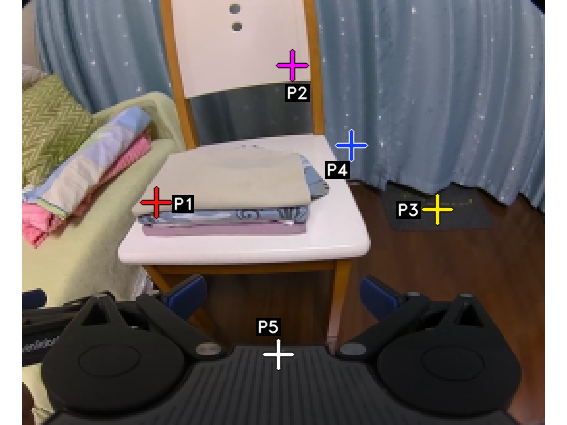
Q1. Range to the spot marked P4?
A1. Looks like 0.961 metres.

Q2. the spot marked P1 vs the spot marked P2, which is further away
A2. I think the spot marked P2.

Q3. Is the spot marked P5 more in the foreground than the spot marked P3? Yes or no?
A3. Yes

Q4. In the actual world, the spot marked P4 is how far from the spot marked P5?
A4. roughly 1.017 metres

